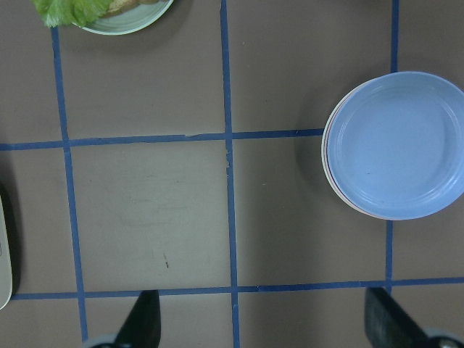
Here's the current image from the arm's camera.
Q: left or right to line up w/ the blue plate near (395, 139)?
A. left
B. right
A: B
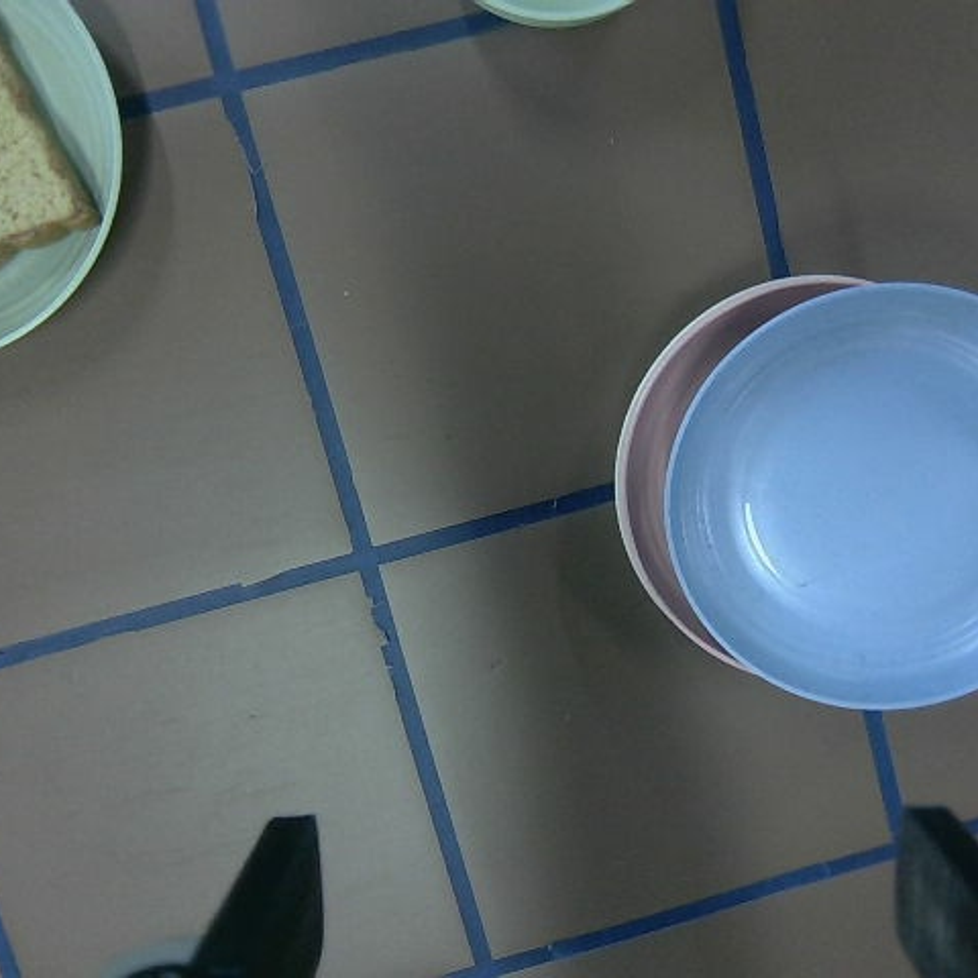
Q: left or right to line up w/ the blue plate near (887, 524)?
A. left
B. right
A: B
